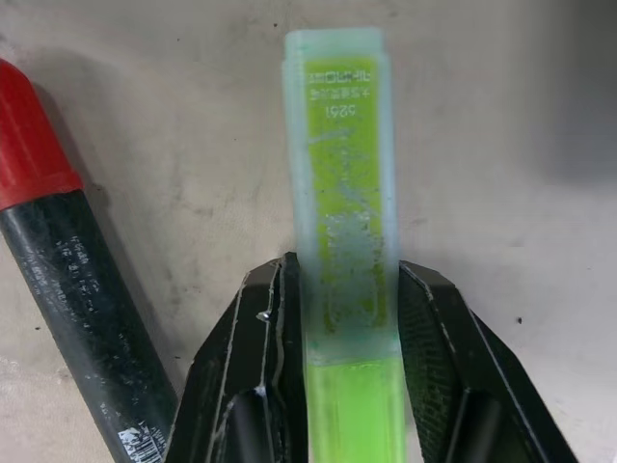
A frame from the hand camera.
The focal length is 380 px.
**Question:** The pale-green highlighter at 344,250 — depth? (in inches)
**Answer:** I'd say 3.4 inches.

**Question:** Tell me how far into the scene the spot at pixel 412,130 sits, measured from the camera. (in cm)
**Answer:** Looks like 10.1 centimeters.

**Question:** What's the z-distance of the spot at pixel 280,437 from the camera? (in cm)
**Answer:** Roughly 6.0 centimeters.

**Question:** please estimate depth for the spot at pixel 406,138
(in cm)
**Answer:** 10.2 centimeters.

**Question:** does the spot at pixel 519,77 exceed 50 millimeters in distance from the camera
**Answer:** Yes.

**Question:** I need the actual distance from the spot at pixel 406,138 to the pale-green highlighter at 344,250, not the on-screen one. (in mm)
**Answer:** 37 millimeters or so.

